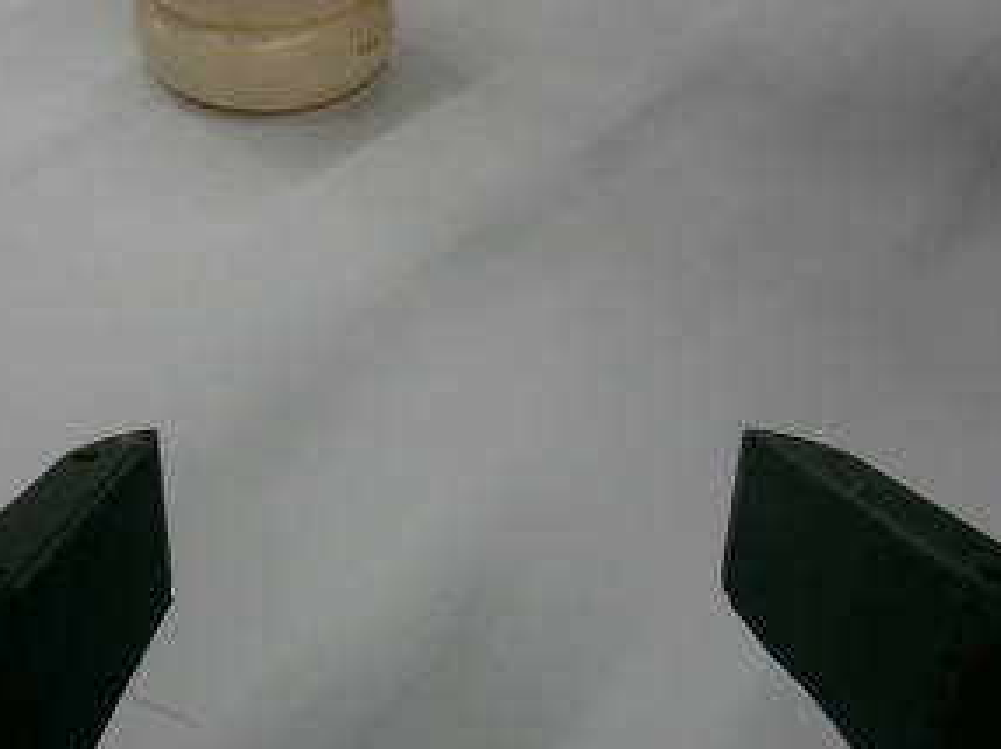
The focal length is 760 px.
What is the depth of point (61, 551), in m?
0.073
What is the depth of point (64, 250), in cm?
24.5
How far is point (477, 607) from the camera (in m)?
0.177
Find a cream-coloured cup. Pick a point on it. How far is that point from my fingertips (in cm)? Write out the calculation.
Where the fingertips would meet: pixel (453, 470), depth ~ 11.4 cm
Cream-coloured cup: pixel (246, 54), depth ~ 27.0 cm
Forward = object depth - fingertip depth = 27.0 - 11.4 = 15.6 cm
Right of the fingertips ~ -6.0 cm
Down from the fingertips ~ -13.8 cm
Distance = sqrt(forward**2 + right**2 + down**2) = sqrt(15.6**2 + (-6.0)**2 + (-13.8)**2) = 21.7 cm
